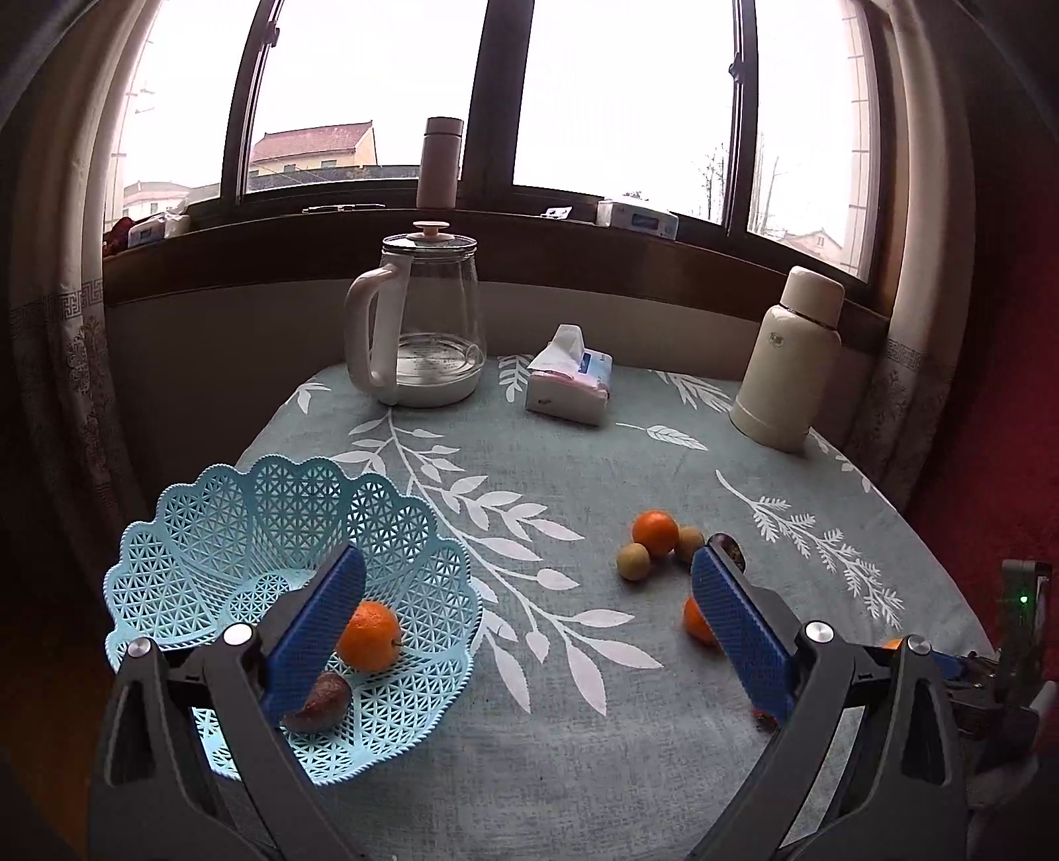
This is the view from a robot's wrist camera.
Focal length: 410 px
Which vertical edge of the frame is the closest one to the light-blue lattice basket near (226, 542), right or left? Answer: left
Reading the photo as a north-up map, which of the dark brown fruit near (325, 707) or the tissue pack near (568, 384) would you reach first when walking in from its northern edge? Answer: the tissue pack
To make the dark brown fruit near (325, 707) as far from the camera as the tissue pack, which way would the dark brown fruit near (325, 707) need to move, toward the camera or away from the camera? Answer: away from the camera
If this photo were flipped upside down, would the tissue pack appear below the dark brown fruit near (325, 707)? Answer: yes
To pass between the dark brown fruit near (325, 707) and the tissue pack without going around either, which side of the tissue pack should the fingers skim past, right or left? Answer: left
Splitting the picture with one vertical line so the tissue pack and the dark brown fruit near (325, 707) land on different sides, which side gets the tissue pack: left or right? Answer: right
